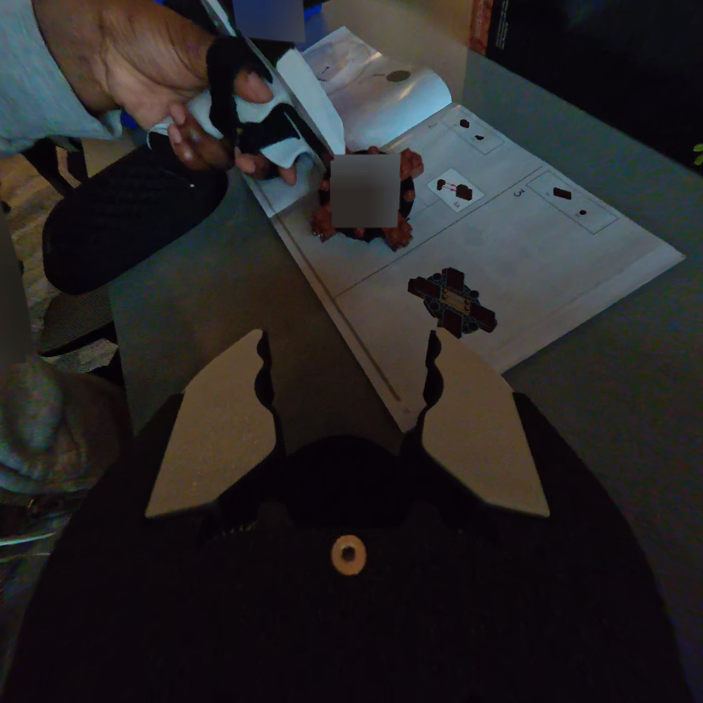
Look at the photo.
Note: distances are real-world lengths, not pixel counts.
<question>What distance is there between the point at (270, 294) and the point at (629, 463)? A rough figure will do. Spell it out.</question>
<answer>twenty-two centimetres</answer>
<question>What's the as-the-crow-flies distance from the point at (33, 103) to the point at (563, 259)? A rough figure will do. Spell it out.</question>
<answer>thirty-five centimetres</answer>
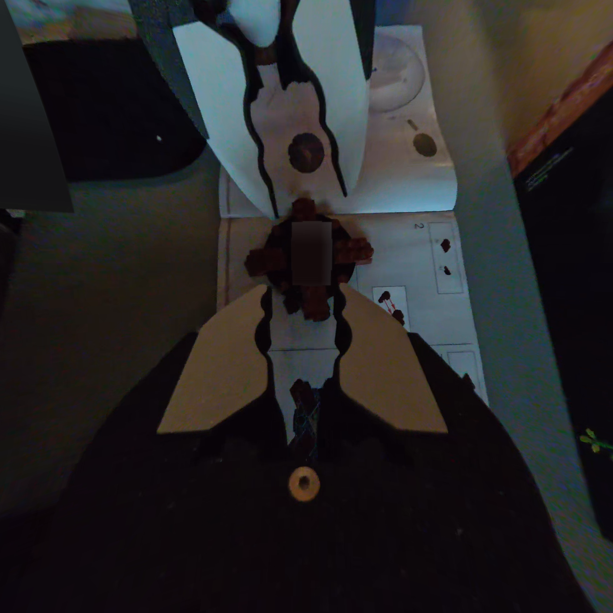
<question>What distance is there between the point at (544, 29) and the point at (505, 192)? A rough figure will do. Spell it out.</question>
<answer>eighteen centimetres</answer>
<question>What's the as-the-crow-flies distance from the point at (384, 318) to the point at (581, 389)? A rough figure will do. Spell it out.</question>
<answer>fifteen centimetres</answer>
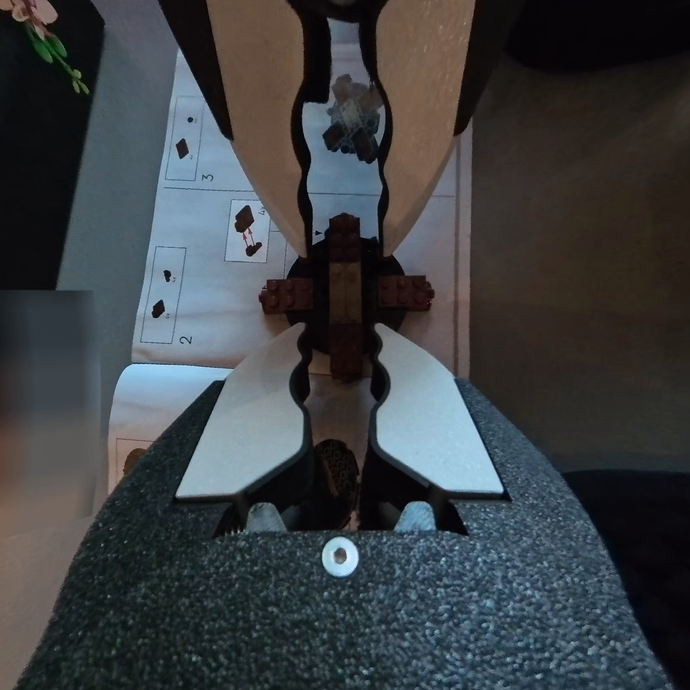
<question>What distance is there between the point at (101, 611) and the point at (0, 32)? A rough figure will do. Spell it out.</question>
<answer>twenty-three centimetres</answer>
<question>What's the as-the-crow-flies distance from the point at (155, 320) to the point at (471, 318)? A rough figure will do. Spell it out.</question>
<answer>seventeen centimetres</answer>
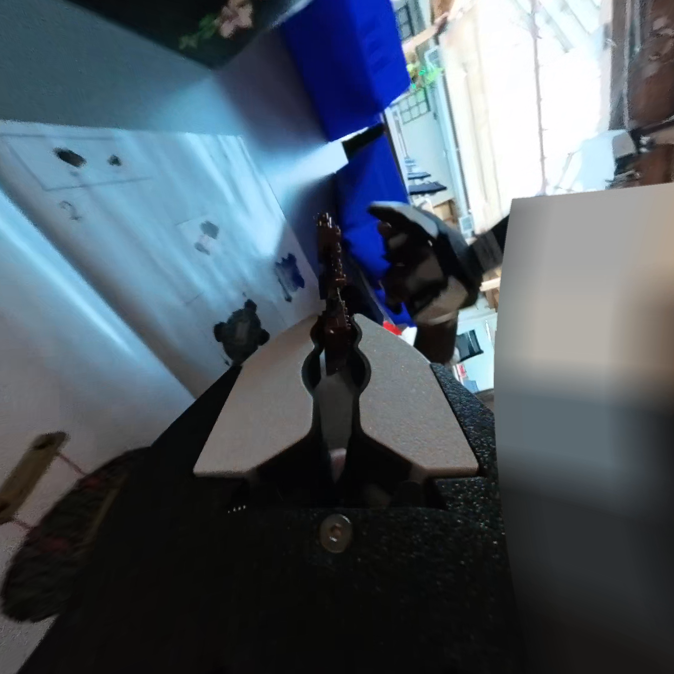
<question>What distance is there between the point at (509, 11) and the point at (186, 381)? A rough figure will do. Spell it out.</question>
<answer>six hundred fifty centimetres</answer>
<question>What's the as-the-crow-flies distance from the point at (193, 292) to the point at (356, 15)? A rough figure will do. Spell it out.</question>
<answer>fifty-two centimetres</answer>
